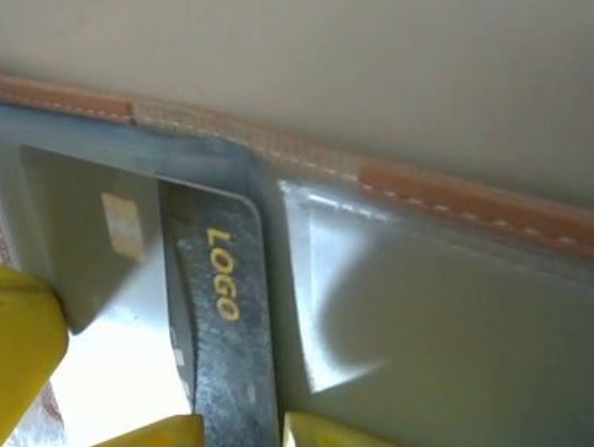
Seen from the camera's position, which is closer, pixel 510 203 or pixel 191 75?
pixel 510 203

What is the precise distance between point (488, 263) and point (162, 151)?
0.05m

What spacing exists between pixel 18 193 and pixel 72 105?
0.081 ft

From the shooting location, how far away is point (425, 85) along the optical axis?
6.6 cm

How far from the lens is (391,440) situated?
0.281 feet

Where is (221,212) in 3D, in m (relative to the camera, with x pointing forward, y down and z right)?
(0.083, -0.002, -0.011)

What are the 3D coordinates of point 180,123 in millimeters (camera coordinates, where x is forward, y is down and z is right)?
(91, -16, -19)

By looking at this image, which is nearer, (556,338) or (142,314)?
(556,338)

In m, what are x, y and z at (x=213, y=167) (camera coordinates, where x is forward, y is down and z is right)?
(0.083, -0.008, -0.012)

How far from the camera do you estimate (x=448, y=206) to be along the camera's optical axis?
6.9 cm

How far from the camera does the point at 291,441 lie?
0.08 metres

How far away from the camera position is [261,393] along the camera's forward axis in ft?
0.29

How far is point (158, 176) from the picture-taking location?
8.7 cm

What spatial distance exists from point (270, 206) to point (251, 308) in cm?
1.5

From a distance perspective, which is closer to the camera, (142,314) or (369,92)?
(369,92)

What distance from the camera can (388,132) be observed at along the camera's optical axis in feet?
0.23

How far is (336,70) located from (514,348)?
0.128ft

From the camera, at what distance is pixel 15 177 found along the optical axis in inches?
4.42

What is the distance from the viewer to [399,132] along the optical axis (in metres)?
0.07

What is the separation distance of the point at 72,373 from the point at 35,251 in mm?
32
